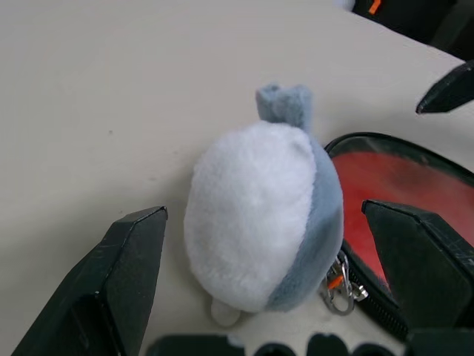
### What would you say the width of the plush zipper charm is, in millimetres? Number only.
63

